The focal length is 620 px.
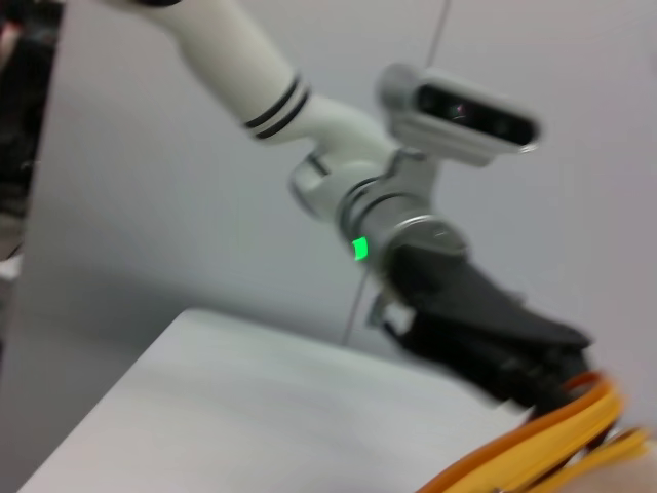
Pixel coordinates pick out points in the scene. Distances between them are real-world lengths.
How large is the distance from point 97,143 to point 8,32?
7.198ft

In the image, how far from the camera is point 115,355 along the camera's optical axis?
77.8cm

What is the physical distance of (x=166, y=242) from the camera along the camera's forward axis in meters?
0.74

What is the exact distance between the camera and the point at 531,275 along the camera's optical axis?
30.32 inches

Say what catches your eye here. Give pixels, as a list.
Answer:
- bag [554, 437]

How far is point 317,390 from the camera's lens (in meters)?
0.63

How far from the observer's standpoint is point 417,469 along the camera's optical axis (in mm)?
540

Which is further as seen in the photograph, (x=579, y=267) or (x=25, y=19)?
(x=25, y=19)

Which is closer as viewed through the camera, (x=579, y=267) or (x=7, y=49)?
(x=579, y=267)

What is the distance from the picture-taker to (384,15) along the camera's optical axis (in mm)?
691

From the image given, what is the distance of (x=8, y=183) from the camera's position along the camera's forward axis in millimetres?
3243

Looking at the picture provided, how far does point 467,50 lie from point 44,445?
712 mm

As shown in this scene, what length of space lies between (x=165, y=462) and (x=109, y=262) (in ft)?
1.18

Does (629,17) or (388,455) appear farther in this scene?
(629,17)

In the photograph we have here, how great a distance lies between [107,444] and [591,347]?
0.60 metres

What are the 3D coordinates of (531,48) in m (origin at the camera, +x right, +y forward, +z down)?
(0.220, 0.704, -0.224)

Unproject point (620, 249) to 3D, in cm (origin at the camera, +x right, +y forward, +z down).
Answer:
(34.7, 76.4, 0.1)

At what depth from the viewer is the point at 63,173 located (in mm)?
719
